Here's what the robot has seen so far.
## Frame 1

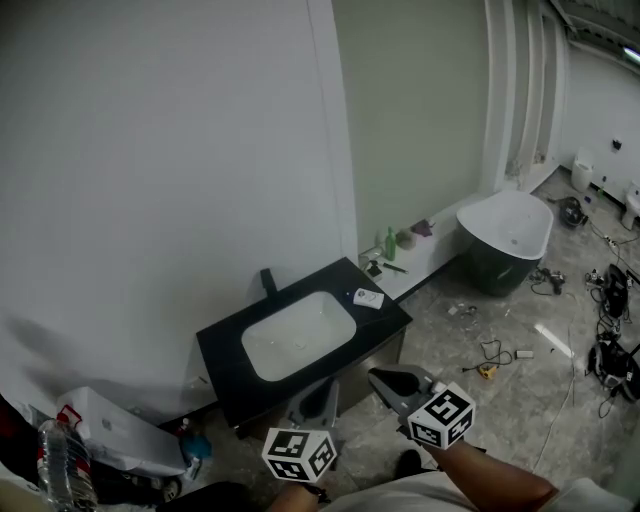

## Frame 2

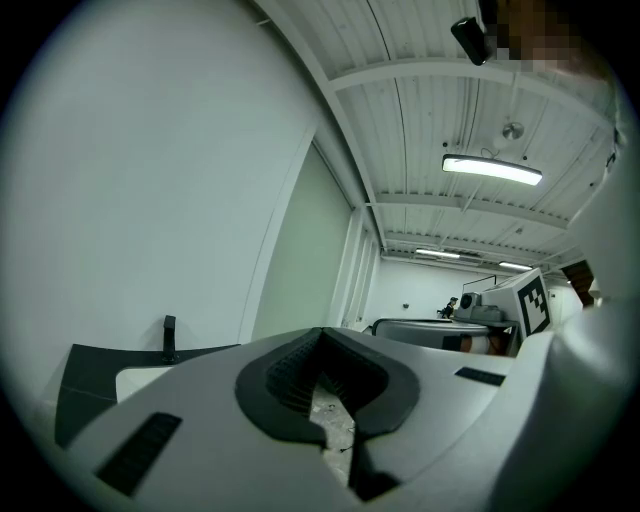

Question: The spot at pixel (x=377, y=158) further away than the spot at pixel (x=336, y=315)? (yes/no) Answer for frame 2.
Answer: No

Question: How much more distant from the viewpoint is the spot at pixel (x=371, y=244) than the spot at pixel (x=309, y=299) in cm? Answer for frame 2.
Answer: 181 cm

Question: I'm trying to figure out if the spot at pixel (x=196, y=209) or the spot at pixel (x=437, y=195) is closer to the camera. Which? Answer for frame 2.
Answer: The spot at pixel (x=196, y=209)

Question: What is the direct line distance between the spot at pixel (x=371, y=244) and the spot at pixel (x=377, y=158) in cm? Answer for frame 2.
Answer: 210 cm

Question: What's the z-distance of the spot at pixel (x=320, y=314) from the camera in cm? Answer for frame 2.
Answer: 205 cm

